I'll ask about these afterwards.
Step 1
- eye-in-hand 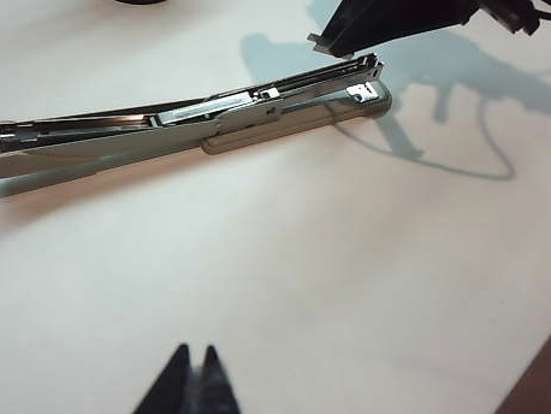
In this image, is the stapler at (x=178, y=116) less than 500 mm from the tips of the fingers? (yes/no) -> yes
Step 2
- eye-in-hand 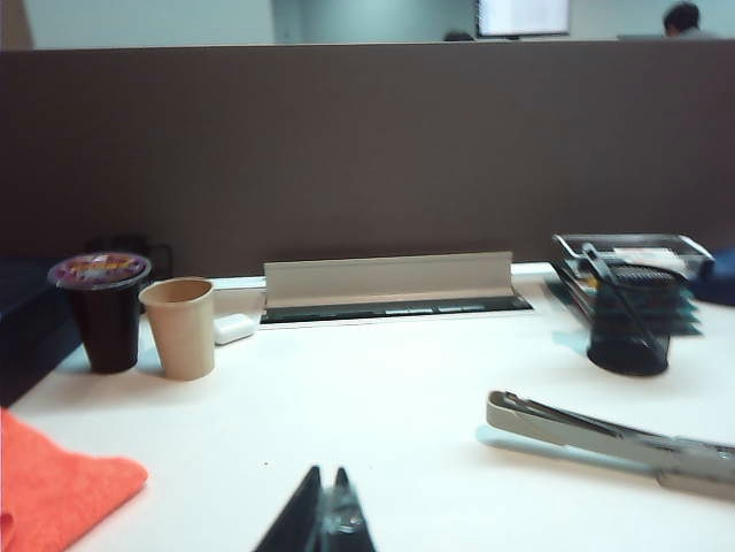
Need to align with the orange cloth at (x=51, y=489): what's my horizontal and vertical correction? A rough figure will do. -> 232 mm to the left, 244 mm down
